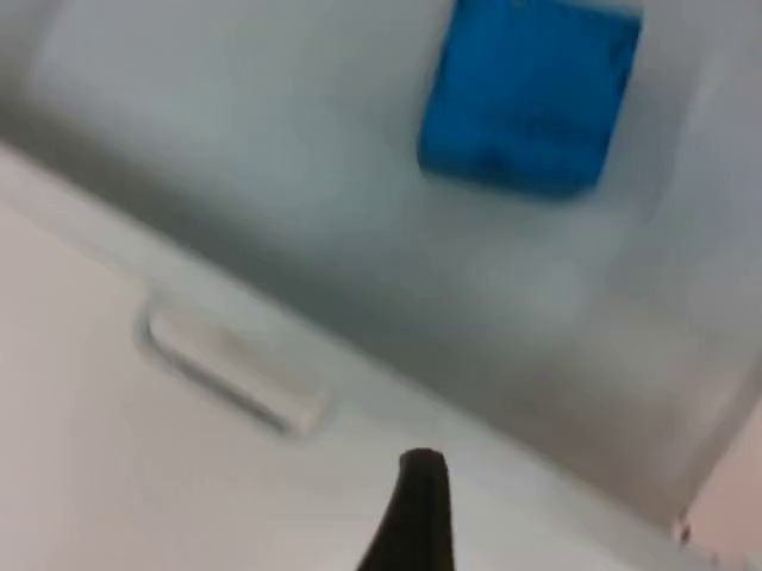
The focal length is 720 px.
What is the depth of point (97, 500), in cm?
25.5
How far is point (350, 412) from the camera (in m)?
0.26
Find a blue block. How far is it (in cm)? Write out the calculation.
Location: (532, 74)
Endpoints: (438, 70), (616, 111)
Size in pixels = √((616 − 438)² + (111 − 70)²) = 183 px
True size ≈ 5.3 cm
Depth = focal length × true size ÷ size in pixels = 720 × 5.3 ÷ 183 = 20.9 cm
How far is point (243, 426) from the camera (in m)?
0.26
